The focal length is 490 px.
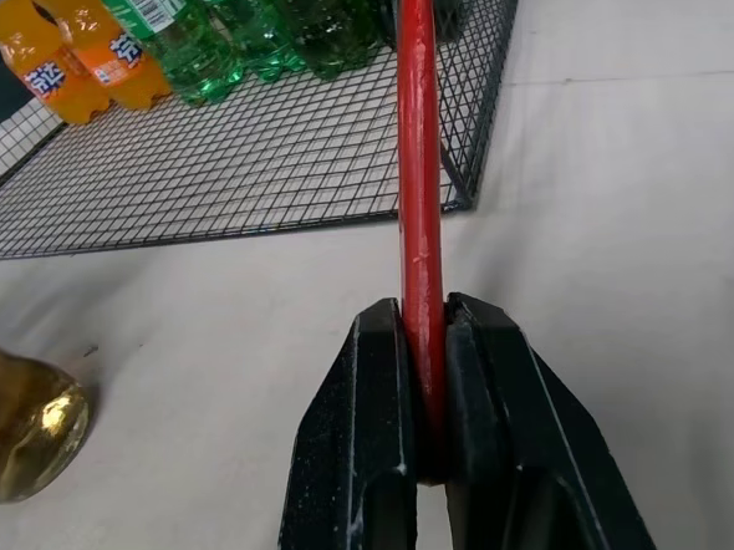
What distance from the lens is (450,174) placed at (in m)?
0.202

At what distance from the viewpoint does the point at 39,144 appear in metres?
0.505

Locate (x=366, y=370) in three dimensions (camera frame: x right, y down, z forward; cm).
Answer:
(0.0, 1.3, 6.9)

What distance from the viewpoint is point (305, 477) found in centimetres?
6.0

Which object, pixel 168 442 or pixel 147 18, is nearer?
pixel 168 442

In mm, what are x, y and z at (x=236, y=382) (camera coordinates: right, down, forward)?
(-52, 43, 196)

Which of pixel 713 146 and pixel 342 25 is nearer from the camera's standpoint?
pixel 713 146

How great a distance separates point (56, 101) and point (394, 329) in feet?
1.741

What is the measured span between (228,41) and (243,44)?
0.044 m

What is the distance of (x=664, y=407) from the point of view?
0.131 metres

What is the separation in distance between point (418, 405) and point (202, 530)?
4.90 inches

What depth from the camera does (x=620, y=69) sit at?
23.5cm

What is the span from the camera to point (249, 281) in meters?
0.234

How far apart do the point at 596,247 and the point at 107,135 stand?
44.3 cm

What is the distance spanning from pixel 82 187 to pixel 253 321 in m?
0.266

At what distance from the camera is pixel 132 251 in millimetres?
292

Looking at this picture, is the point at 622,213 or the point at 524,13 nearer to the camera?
the point at 622,213

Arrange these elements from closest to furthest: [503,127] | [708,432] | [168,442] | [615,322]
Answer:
[708,432] < [615,322] < [168,442] < [503,127]

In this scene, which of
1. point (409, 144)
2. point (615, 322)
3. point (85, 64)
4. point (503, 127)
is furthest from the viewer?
point (85, 64)

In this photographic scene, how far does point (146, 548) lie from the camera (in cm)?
16.5

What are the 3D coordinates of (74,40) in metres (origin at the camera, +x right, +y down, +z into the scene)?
(-0.245, -0.196, 0.402)

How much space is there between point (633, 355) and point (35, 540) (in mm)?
222

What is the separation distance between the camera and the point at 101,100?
19.36 inches
